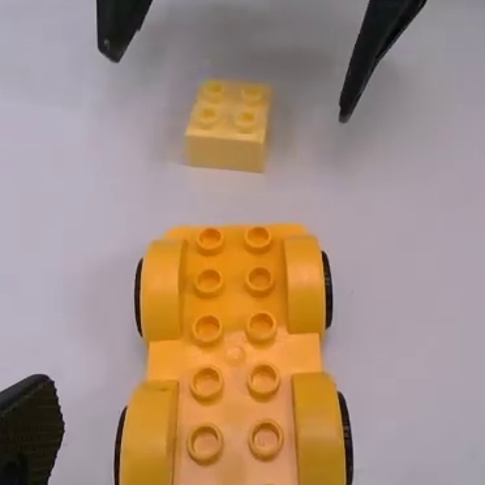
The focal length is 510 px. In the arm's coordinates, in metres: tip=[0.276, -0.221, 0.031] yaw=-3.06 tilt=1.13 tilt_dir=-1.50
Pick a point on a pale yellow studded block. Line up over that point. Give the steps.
Pale yellow studded block: pixel (230, 119)
Going straight down, the gripper lands at: (305, 455)
Offset right in the picture ≈ -0.031 m
Offset up in the picture ≈ 0.134 m
Picture right, in the arm's axes = (cos(yaw), sin(yaw)) = (cos(-3.06), sin(-3.06)) = (-0.997, -0.082)
Picture up, in the arm's axes = (-sin(yaw), cos(yaw)) = (0.082, -0.997)
Move = offset right · picture right + offset up · picture up = -0.031 · (-0.997, -0.082) + 0.134 · (0.082, -0.997) = (0.042, -0.131) m
Target = tip + move = (0.276, -0.221) + (0.042, -0.131) = (0.318, -0.352) m
Distance to move = √(0.042² + (-0.131)²) = 0.138 m
Lined up before the move (within 0.02 m)? 0.138 ≥ 0.02, so no
